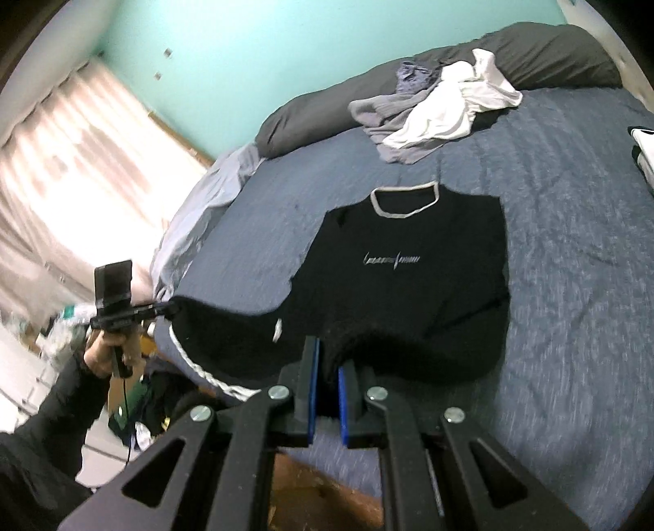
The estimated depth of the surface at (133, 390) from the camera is 40.6in.
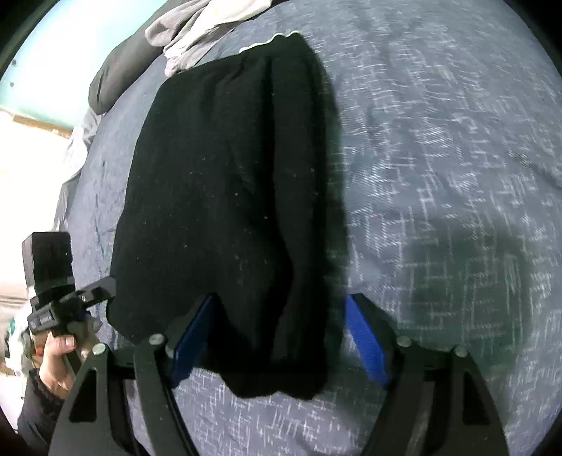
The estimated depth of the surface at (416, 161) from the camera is 3.7in.
